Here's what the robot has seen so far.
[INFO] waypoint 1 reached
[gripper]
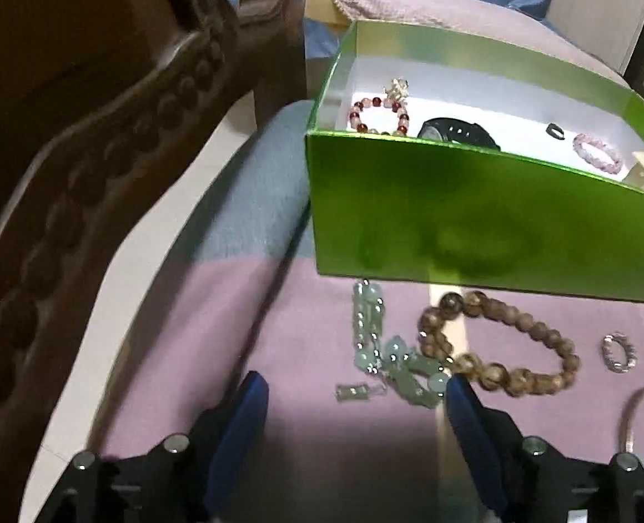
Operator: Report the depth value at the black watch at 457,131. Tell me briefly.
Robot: Depth: 20cm.
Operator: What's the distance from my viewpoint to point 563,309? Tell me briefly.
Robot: I'd estimate 14cm.
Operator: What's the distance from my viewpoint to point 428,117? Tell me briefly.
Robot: Around 25cm.
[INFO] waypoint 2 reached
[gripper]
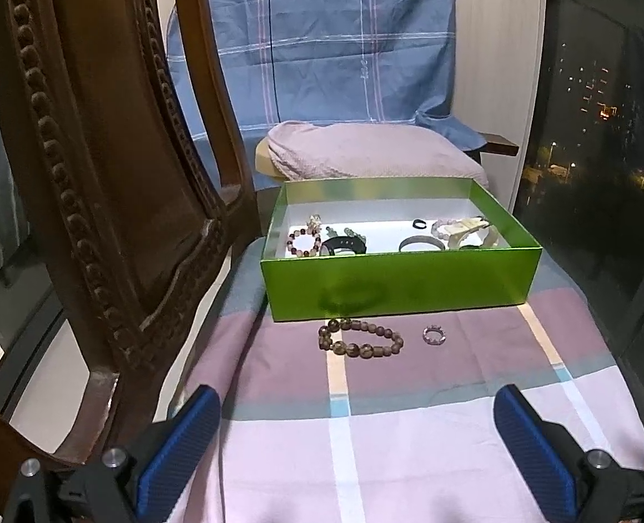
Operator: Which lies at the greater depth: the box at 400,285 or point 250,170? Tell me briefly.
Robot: I think point 250,170.
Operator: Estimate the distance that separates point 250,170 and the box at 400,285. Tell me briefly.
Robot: About 24cm.
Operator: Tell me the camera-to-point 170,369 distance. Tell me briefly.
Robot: 21cm from the camera.
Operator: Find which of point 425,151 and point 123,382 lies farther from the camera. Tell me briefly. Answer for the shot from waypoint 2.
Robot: Point 425,151.
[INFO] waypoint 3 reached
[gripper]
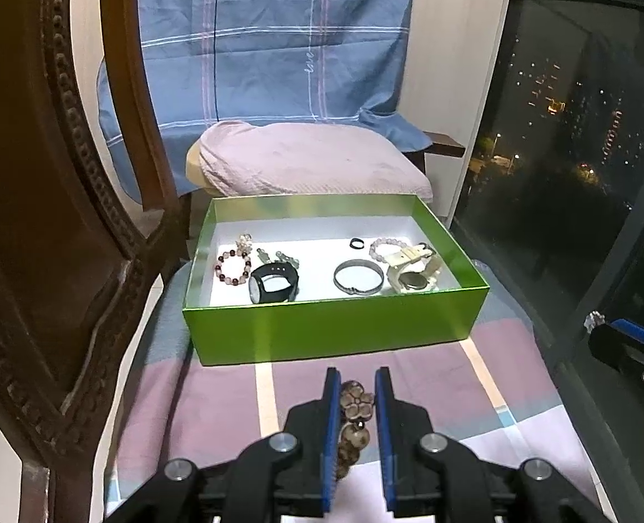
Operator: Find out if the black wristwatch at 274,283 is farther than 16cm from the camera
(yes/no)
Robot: yes
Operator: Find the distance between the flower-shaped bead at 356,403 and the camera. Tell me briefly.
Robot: Approximately 11cm.
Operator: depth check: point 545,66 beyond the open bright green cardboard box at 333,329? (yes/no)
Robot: yes
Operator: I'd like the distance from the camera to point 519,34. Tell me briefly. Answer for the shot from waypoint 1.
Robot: 23cm.
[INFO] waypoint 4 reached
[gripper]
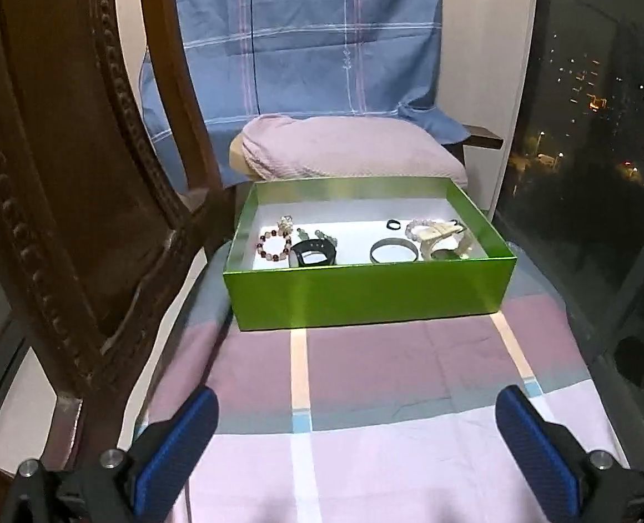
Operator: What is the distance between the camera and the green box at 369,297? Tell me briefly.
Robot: Roughly 31cm from the viewpoint.
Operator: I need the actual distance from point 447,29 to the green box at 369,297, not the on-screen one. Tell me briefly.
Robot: Estimated: 105cm.
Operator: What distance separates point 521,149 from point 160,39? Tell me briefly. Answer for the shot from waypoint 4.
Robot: It's about 126cm.
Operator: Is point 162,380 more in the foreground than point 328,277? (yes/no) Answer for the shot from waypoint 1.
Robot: yes
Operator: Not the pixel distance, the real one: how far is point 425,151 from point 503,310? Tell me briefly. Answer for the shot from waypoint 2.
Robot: That's roughly 34cm.
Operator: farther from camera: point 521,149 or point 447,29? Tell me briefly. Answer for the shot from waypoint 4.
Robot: Point 521,149 is further away.
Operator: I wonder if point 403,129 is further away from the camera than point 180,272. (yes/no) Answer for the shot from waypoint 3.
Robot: yes
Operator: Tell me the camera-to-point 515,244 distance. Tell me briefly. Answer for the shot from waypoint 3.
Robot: Maybe 102cm.
